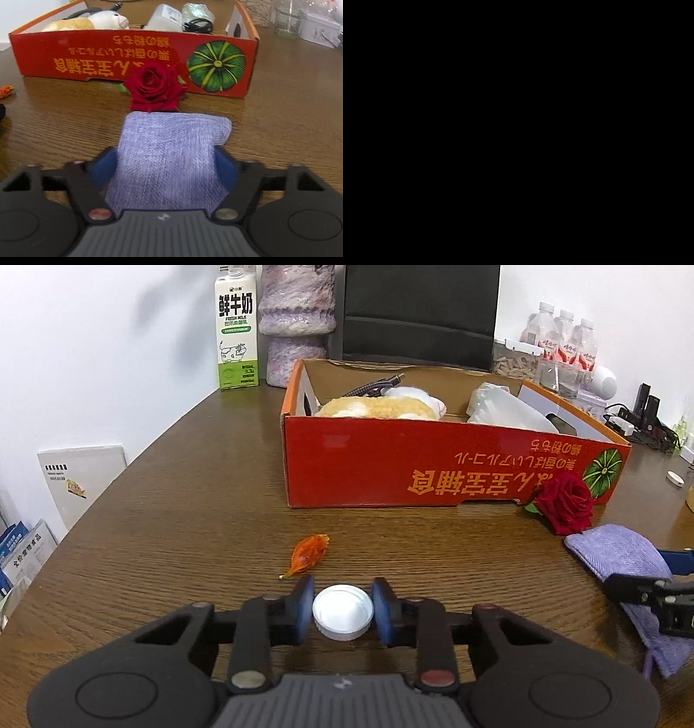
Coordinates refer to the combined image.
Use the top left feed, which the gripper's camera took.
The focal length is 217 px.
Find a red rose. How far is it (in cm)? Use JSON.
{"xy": [155, 86], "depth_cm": 20.2}
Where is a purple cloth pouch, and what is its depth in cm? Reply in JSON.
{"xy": [170, 152], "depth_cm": 14.5}
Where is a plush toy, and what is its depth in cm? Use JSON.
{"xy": [94, 22], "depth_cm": 28.3}
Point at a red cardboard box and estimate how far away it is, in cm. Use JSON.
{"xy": [112, 61], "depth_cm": 23.6}
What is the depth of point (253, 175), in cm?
7.9
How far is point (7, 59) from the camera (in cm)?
35.4
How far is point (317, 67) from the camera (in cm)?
30.6
